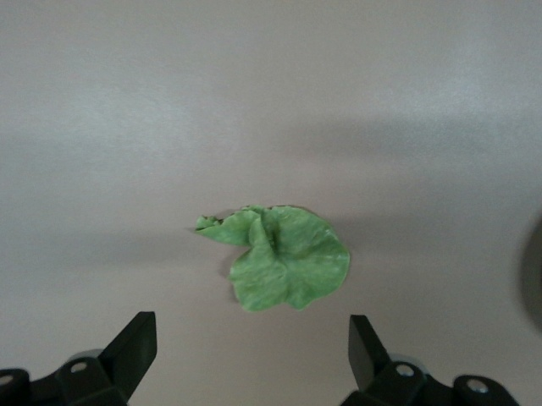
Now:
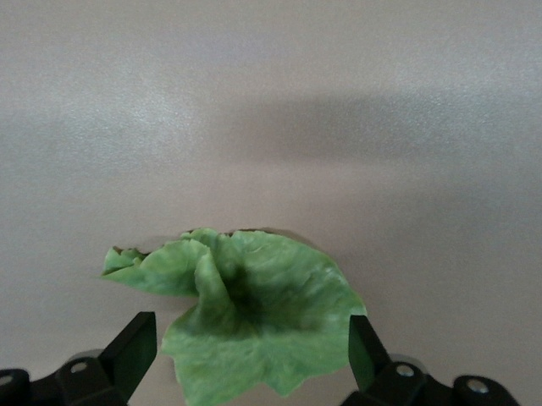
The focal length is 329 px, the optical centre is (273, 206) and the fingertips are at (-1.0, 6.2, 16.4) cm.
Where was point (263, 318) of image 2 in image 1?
[288, 256]
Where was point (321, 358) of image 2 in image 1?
[322, 282]
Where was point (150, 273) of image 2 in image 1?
[223, 231]
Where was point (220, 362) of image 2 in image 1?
[263, 283]
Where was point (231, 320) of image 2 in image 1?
[270, 257]
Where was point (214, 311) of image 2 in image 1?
[260, 252]
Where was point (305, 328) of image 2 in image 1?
[313, 264]
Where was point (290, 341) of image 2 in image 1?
[304, 270]
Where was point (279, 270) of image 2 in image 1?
[298, 228]
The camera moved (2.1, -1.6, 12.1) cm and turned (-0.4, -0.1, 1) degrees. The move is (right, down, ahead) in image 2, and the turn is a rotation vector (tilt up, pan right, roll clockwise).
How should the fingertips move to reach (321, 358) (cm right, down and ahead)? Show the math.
Same point in image 1: (322, 282)
Lens distortion: small
Corrected for the turn = (322, 282) rotated by (0.4, 0.1, -1) degrees = (324, 279)
Shift in y = 279 - 358 = -79 px
Pixels from centre = 279 - 206 = 73 px
Depth = (focal length · move down - pixels from centre · move ahead) / shift = (329 · (-1.6) - 73 · 12.1) / (-79) = (-526.4 - 883.3) / (-79) = -1409.7 / (-79) = 17.8 cm
Right of the camera = (x - centre x) · depth / focal length = (321 - 273) · 17.8 / 329 = 2.6 cm
Down from the camera = (y - centre y) · depth / focal length = (358 - 206) · 17.8 / 329 = 8.2 cm
From the fingertips = (right, down, depth) - fingertips = (2.6, 8.2, 17.8) - (-1.0, 6.2, 16.4) = (3.6, 2.0, 1.4) cm
Would the fingertips close on that exact spot? no
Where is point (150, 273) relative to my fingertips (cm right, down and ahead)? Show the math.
Same point in image 1: (223, 231)
Lens distortion: small
Corrected for the turn = (223, 231) rotated by (0.4, 0.1, -1) degrees = (224, 230)
Shift in x = 224 - 150 = 74 px
Pixels from centre = 224 - 273 = -49 px
Depth = (focal length · move right - pixels from centre · move ahead) / shift = (329 · 2.1 - (-49) · 12.1) / 74 = (690.9 - (-592.9)) / 74 = 1283.8 / 74 = 17.3 cm
Right of the camera = (x - centre x) · depth / focal length = (150 - 273) · 17.3 / 329 = -6.5 cm
Down from the camera = (y - centre y) · depth / focal length = (273 - 206) · 17.3 / 329 = 3.5 cm
From the fingertips = (right, down, depth) - fingertips = (-6.5, 3.5, 17.3) - (-1.0, 6.2, 16.4) = (-5.5, -2.7, 0.9) cm
Would the fingertips close on that exact spot? no
